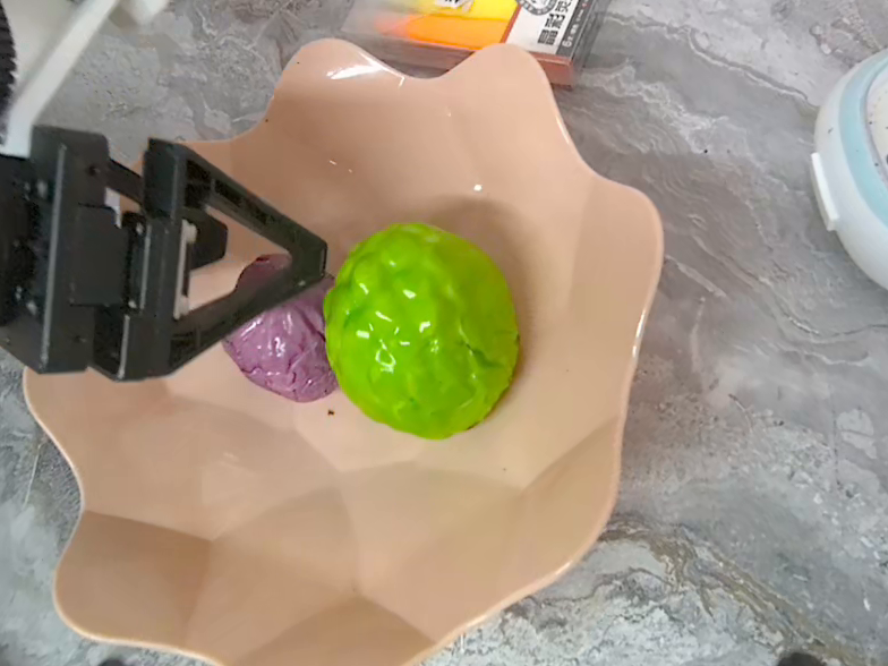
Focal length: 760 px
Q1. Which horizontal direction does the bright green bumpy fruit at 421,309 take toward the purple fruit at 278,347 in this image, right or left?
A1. left

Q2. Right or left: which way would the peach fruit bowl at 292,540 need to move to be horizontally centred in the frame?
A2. right

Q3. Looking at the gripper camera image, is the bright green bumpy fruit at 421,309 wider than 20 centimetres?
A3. No

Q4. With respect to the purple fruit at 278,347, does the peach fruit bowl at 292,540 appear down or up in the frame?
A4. down

